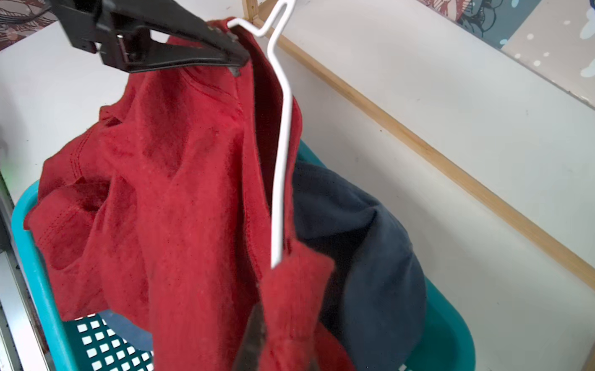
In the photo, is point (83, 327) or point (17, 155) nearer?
point (83, 327)

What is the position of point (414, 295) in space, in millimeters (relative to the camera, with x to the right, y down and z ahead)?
(91, 79, 241)

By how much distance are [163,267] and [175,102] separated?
0.107 m

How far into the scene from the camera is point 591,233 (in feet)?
1.249

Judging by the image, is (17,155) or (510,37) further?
(510,37)

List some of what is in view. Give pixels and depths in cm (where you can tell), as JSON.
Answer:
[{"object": "navy t-shirt", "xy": [359, 239], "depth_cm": 25.5}, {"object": "white wire hanger", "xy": [282, 151]}]

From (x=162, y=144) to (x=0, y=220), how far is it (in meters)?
0.342

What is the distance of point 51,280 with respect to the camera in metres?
0.218

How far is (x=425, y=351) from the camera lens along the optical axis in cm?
24.9

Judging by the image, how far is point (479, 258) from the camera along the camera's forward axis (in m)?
0.363

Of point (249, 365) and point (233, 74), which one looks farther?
point (233, 74)

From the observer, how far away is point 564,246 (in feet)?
1.214

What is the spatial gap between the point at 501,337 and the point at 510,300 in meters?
0.040

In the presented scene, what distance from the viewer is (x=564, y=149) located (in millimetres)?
420

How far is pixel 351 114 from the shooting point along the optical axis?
422 millimetres

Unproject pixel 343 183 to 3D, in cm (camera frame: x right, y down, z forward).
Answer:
(4.2, -0.3, 26.7)

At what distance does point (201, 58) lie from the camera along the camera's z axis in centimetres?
16.4

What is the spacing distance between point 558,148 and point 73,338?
0.595 meters
